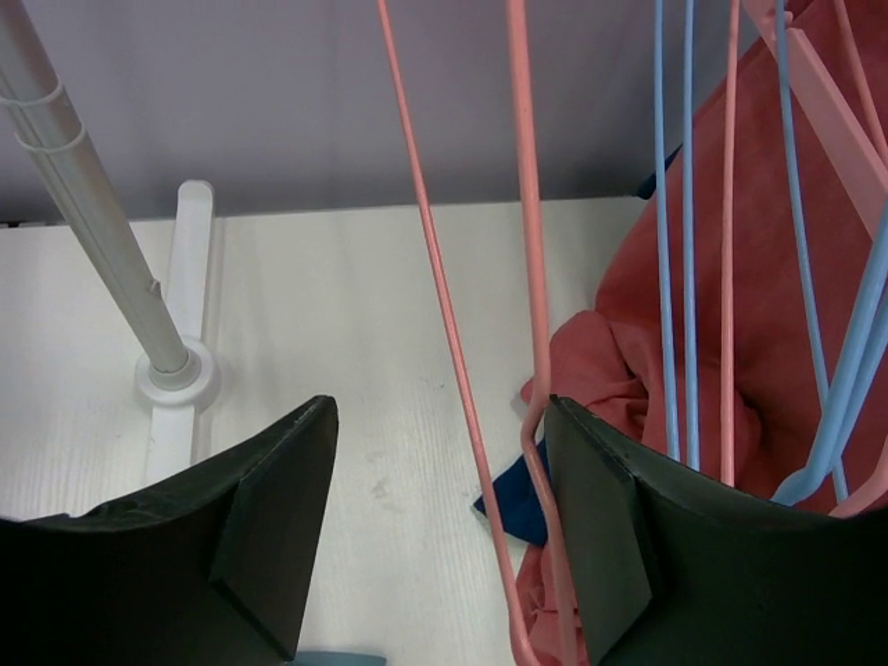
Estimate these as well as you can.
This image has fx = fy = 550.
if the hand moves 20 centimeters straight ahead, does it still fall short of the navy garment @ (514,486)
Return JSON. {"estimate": false}
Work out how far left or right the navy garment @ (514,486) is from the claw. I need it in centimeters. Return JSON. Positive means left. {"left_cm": -5.7}
